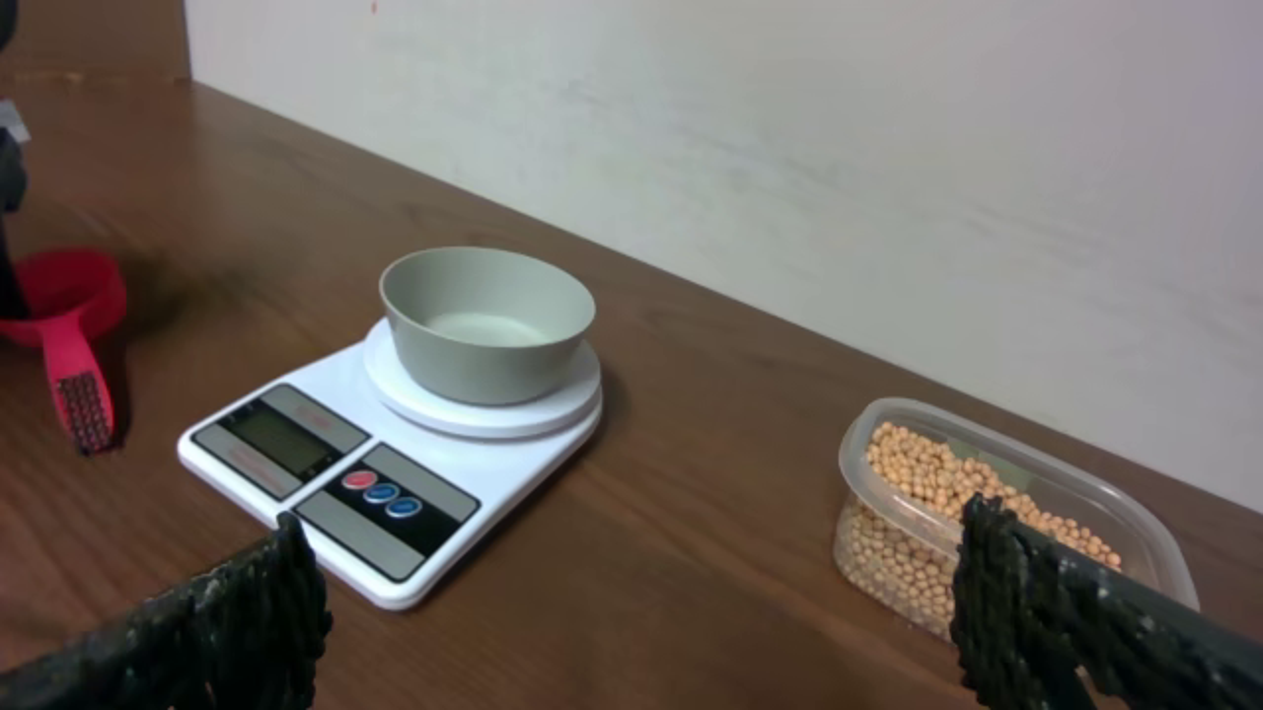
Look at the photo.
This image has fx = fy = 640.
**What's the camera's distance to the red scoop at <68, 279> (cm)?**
38.8 centimeters

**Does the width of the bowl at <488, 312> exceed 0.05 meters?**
yes

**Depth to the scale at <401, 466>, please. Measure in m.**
0.321 meters

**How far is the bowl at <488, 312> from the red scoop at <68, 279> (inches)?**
10.0 inches

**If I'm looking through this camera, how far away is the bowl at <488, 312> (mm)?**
416 millimeters

